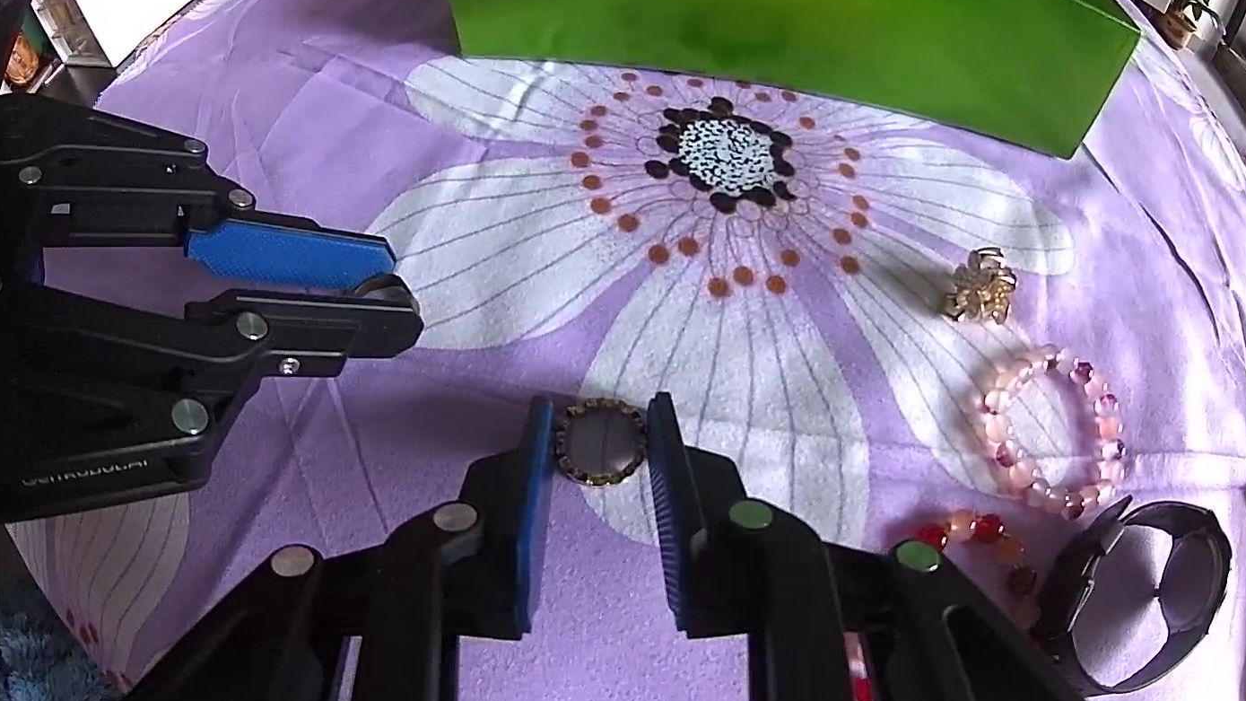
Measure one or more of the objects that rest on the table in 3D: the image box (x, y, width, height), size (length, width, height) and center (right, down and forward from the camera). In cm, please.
gold hair clip: [942, 247, 75, 77], [1.7, 1.6, 1.8], [10.5, -1.4, 13.8] cm

